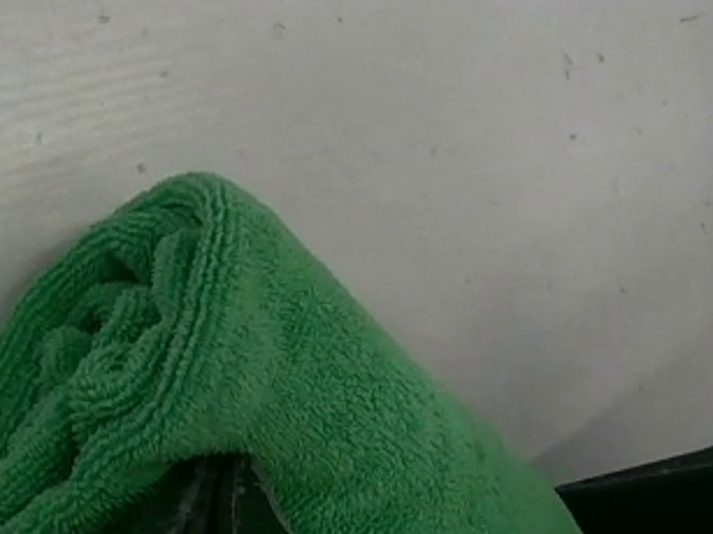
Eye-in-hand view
Question: Which sits closer to the camera, the point at (258,363) or the point at (268,528), in this frame?
A. the point at (258,363)
B. the point at (268,528)
Answer: B.

Question: The point at (440,270) is it farther from camera than the point at (588,47)?
A. Yes
B. No
Answer: B.

Question: What's the camera depth reading for the point at (335,63)?
A. 78.5 cm
B. 33.2 cm
C. 21.6 cm
D. 51.0 cm
Answer: C.

